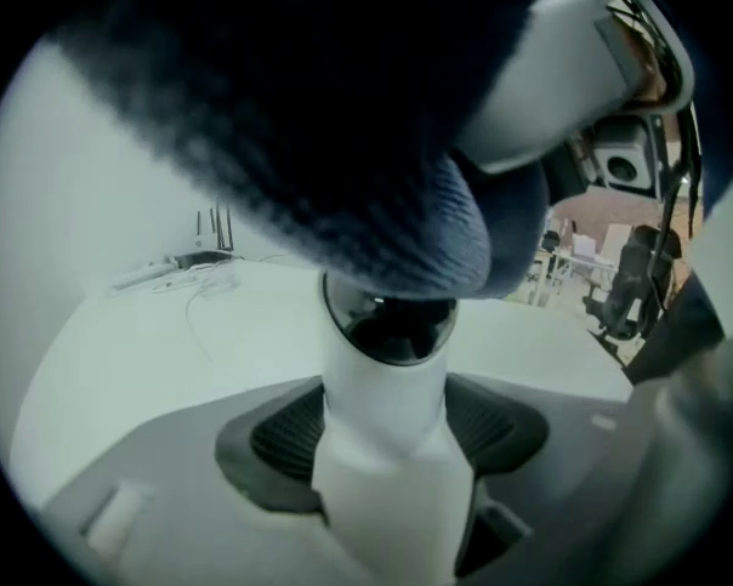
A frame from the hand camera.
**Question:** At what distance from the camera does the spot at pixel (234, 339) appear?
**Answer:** 0.187 m

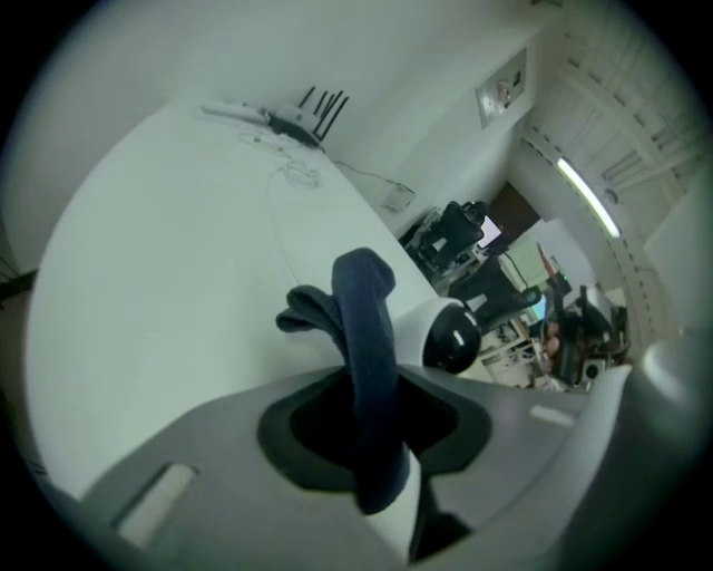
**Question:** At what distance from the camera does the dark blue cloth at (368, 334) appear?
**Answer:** 0.084 m

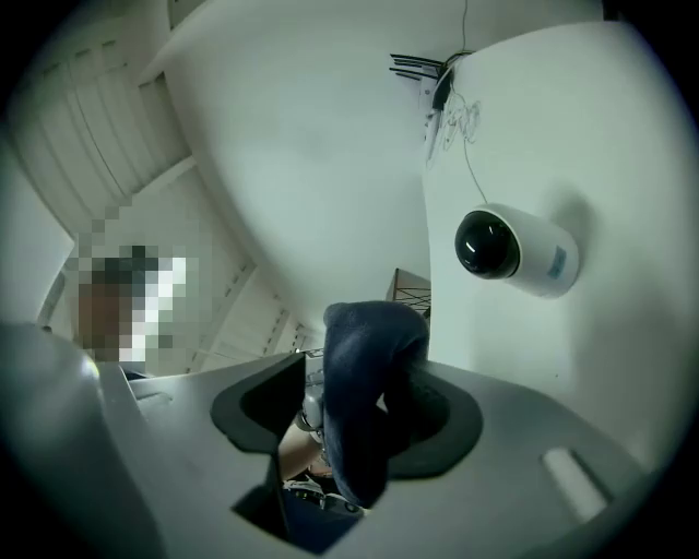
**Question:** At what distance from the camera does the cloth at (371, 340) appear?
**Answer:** 0.084 m

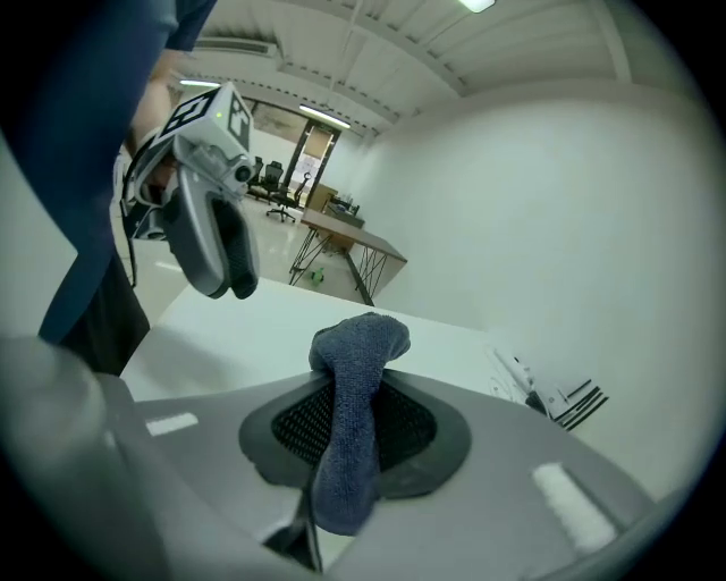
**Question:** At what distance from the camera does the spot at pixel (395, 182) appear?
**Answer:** 2.115 m

